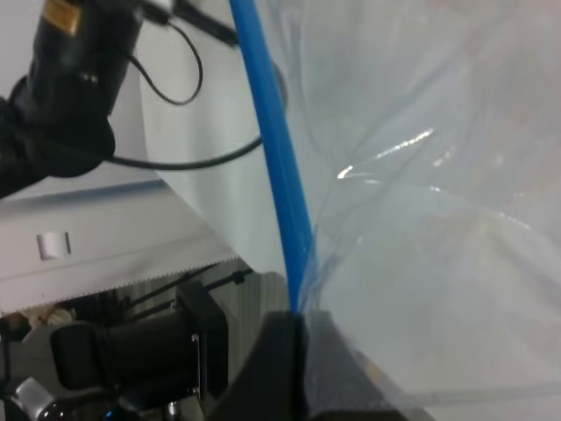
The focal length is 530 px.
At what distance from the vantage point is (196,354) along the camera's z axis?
0.562 m

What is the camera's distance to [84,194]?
133.5 cm

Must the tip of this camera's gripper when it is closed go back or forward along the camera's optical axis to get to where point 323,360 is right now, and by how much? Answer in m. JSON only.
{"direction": "back", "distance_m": 0.026}

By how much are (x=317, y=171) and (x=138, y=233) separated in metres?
1.126

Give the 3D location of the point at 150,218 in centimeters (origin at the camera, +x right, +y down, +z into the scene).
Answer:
(-34.9, 1.4, 143.8)

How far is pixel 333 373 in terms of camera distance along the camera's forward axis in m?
0.090

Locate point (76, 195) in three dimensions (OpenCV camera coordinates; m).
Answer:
(-0.504, -0.047, 1.329)

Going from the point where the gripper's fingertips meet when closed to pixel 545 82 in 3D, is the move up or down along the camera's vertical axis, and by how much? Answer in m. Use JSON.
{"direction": "up", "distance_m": 0.093}

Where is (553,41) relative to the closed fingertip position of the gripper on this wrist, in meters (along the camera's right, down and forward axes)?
(0.119, -0.108, 0.119)

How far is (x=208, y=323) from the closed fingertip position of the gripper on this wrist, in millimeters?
448

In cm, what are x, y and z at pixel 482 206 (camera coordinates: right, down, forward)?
(11.4, -0.4, 29.6)

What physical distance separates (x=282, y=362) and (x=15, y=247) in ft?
4.612

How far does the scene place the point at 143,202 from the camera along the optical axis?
1.404 m

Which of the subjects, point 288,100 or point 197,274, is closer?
point 288,100

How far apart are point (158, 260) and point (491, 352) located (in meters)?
1.324

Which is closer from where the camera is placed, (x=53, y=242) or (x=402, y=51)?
(x=402, y=51)

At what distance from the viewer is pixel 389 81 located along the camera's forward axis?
0.344m

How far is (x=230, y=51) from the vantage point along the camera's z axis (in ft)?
1.712

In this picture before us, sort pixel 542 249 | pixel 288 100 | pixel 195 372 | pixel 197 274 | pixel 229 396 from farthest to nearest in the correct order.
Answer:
pixel 197 274, pixel 195 372, pixel 288 100, pixel 542 249, pixel 229 396

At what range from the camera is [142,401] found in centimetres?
53.7

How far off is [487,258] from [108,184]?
2.441 ft

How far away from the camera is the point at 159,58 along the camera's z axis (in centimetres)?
71.9

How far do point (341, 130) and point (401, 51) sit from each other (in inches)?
2.95

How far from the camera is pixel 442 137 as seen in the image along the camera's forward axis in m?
0.315

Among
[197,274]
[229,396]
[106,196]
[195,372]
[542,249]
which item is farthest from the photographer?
[197,274]

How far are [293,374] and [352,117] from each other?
0.304 metres

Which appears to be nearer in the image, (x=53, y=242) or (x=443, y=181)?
(x=443, y=181)
